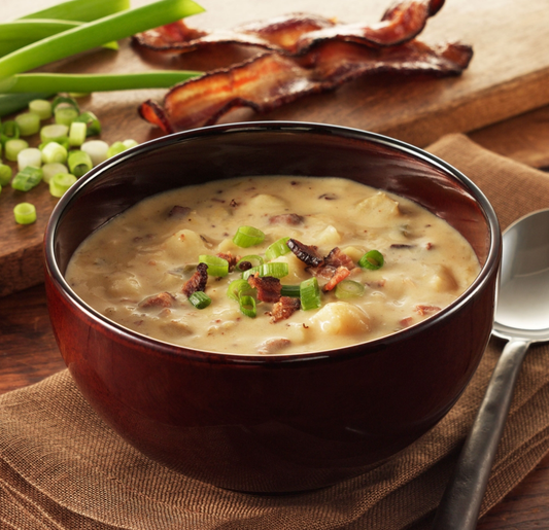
The dark brown bowl at <271, 391> has a width of 0.13 m.
The depth of the potato soup at <273, 266> is 0.41 m.
The true length of the potato soup at <273, 266>, not its pixel size, is 0.14 m.
